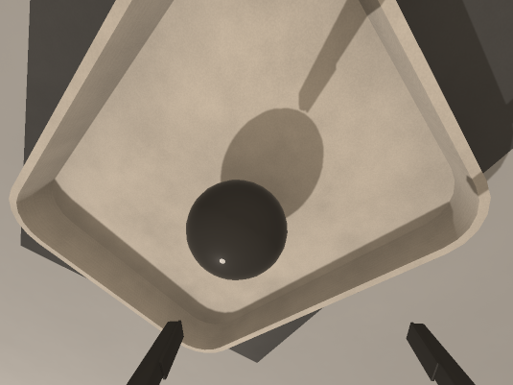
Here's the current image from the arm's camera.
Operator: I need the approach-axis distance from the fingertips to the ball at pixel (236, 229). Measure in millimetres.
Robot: 30 mm.
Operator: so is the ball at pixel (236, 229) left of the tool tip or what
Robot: Yes.
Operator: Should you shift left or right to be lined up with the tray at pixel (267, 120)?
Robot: Left.
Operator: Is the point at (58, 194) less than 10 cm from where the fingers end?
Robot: No.
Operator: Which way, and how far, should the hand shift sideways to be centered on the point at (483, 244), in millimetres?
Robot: Right by 131 mm.
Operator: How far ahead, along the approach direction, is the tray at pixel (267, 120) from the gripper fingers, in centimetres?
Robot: 7.5 cm.
